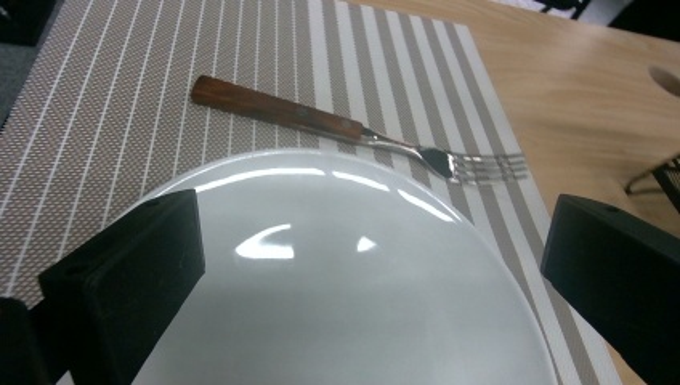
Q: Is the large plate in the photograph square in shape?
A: No, it is round.
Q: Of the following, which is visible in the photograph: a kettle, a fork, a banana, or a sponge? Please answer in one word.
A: Fork
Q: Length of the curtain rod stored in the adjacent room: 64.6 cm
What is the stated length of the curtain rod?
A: The stated length of the curtain rod is 64.6 cm.
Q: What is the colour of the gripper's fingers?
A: Black
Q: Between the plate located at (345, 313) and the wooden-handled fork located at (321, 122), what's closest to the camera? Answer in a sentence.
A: Of the plate located at (345, 313) and the wooden-handled fork located at (321, 122), nearest the camera position is the plate.
